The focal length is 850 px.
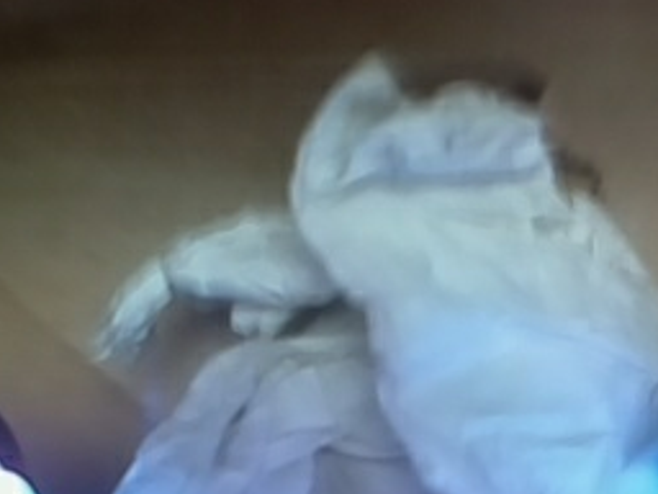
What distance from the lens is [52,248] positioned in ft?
0.34

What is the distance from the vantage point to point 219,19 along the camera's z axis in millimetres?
99

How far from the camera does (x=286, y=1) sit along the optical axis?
100mm

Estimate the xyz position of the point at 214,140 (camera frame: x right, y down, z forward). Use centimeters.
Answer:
(-1.4, -1.3, 10.2)

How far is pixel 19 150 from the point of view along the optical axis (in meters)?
0.10

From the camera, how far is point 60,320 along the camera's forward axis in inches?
4.05

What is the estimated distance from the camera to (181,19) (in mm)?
99

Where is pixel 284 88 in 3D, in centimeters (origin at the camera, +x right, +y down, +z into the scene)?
(-0.5, -1.9, 10.2)

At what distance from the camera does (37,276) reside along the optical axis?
0.337 feet

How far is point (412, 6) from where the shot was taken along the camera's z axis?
10.2 centimetres

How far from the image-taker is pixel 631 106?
10.4cm

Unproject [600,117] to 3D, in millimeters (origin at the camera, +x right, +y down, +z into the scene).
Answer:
(33, -16, 104)
